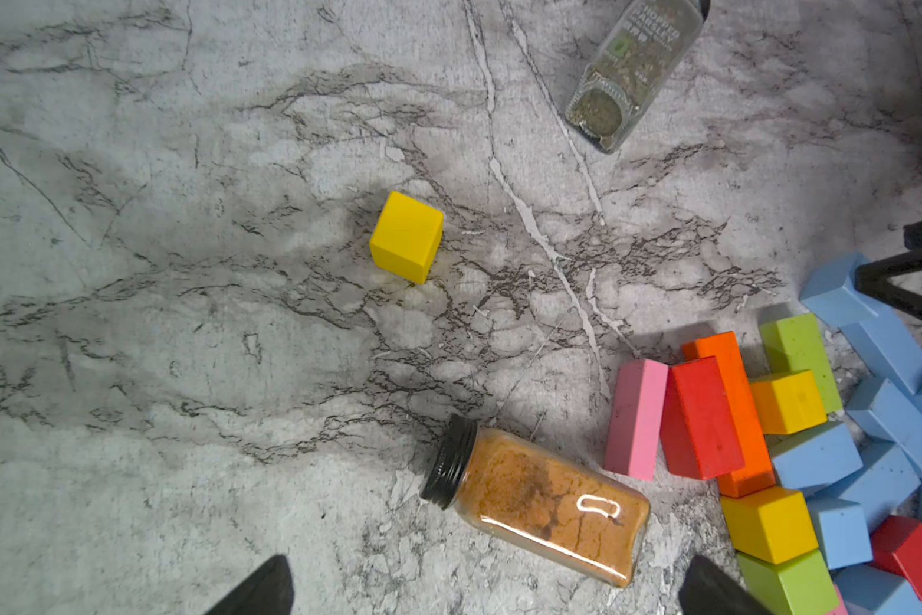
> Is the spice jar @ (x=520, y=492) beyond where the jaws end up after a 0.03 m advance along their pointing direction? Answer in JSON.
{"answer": true}
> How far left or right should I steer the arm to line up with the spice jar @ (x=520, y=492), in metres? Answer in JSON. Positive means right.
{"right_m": 0.019}
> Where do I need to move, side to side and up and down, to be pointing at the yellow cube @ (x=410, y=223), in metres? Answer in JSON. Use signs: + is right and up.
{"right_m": -0.034, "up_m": 0.051}
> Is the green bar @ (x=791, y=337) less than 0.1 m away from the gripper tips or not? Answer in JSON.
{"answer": false}
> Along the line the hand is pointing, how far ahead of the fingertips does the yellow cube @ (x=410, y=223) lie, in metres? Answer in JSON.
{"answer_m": 0.142}
